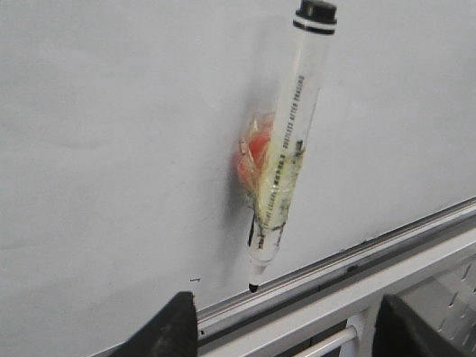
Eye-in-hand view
tool tip to the marker @ x=313, y=22 ... 10.0 cm
the whiteboard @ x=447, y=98 vertical displacement from fingertip boresight, wrist camera ... 3.6 cm up
fingertip plane to the whiteboard ... 16.0 cm
side shift to align with the whiteboard ... 9.3 cm to the right
